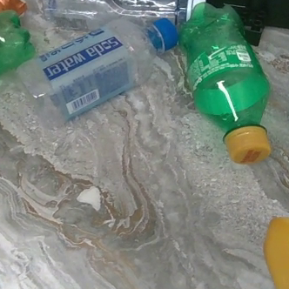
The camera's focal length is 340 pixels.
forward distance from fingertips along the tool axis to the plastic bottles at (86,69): 22cm
